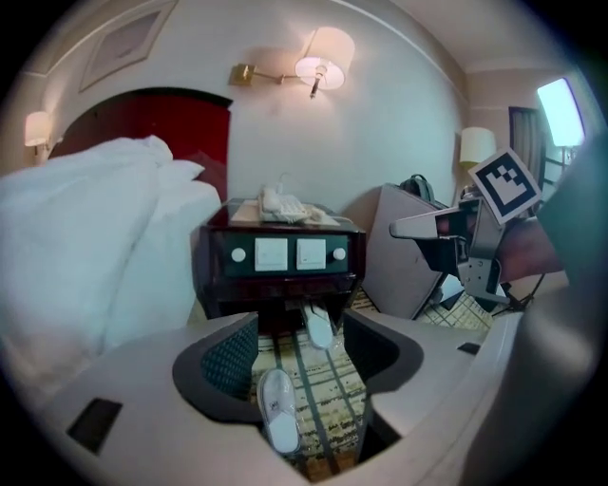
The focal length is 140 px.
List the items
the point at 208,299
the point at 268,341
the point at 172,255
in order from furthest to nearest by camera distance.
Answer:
the point at 268,341 → the point at 208,299 → the point at 172,255

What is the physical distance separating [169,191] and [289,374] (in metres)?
0.726

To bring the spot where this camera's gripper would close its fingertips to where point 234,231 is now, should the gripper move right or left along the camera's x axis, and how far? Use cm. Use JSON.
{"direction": "left", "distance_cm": 18.2}

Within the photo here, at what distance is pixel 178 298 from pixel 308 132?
896 millimetres

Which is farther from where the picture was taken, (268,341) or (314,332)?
(268,341)

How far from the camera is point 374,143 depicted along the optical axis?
2.530ft

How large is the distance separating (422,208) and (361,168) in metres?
0.473

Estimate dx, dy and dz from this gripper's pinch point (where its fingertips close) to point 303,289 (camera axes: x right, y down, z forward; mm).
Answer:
(7, 101, 323)

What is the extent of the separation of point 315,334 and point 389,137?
48.79 inches

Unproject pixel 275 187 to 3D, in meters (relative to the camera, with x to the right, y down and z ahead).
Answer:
(-0.118, -0.278, 0.721)

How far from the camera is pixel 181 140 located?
1.693 feet

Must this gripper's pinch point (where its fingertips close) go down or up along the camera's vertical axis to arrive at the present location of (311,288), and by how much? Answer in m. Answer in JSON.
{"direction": "down", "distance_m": 0.096}

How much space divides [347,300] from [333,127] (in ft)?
2.931

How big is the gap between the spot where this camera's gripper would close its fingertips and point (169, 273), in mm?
303

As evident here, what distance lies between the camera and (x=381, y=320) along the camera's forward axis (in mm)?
80

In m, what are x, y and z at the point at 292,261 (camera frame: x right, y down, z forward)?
(-0.019, 0.060, 0.409)

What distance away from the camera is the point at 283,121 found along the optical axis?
62.2 cm

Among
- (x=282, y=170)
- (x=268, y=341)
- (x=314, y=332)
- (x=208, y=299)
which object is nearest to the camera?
(x=208, y=299)

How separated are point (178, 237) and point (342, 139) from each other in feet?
3.006

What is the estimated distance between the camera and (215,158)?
0.609 m

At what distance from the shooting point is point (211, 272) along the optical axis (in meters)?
0.346

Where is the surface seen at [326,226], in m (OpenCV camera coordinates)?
(0.089, -0.046, 0.456)

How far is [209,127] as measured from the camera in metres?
0.535

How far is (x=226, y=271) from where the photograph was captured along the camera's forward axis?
0.364 meters

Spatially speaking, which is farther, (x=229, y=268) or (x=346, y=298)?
(x=346, y=298)

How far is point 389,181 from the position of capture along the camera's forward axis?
2.996 feet
